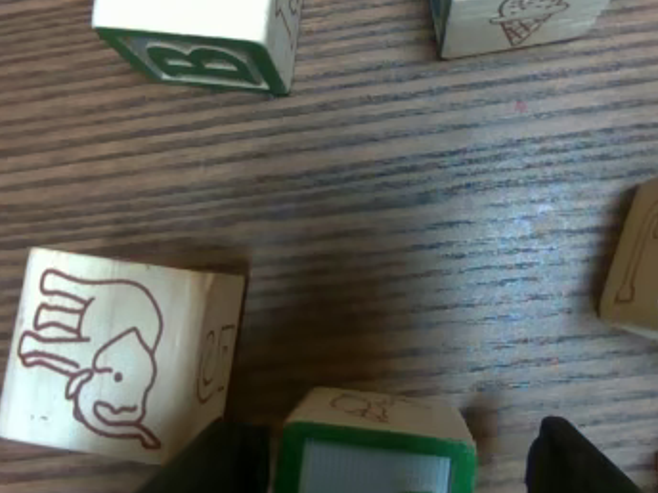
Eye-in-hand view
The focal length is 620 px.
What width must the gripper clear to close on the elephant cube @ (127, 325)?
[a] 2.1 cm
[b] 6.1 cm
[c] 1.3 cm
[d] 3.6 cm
[d] 3.6 cm
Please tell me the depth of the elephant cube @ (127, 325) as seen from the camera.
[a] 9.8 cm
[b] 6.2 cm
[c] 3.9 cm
[a] 9.8 cm
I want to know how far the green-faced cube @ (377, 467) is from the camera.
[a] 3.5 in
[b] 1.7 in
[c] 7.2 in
[a] 3.5 in
